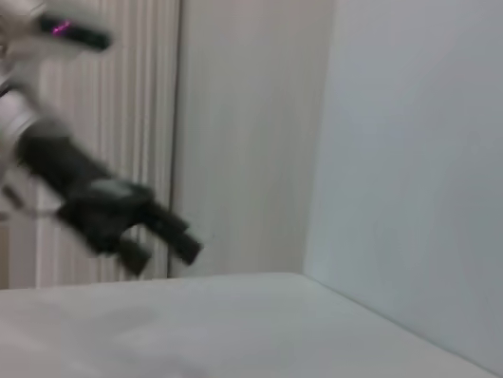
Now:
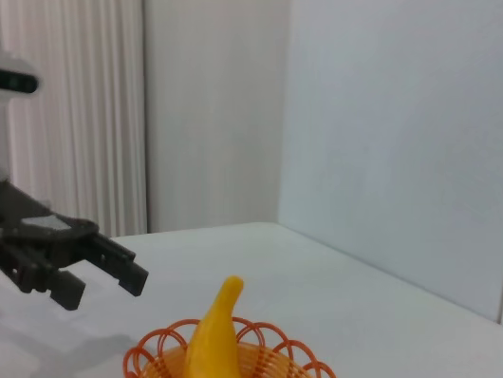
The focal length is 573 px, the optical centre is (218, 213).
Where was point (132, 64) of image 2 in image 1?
[165, 106]
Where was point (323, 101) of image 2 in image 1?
[357, 153]
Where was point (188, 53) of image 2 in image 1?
[221, 99]
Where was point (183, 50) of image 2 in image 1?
[216, 96]
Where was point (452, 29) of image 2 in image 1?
[497, 88]
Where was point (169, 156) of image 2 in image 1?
[196, 198]
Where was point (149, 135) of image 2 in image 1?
[177, 176]
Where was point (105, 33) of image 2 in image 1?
[141, 76]
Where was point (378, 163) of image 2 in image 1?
[413, 220]
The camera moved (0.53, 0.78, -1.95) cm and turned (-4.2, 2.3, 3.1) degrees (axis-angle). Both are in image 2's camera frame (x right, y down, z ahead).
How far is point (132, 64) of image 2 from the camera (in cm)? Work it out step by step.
Match in image 1: (165, 106)
Lens distortion: small
With the camera's turn undone = (165, 106) rotated by (4.2, -2.3, -3.1) degrees = (134, 65)
Parallax in x = 134 - 132 = 2 px, too small to triangulate
Depth by eye: about 165.3 cm
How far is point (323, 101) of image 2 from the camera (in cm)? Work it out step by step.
Match in image 1: (357, 153)
Lens distortion: small
With the camera's turn undone = (357, 153) rotated by (4.2, -2.3, -3.1) degrees = (330, 104)
Parallax in x = 330 - 323 = 7 px, too small to triangulate
Depth by eye: about 79.9 cm
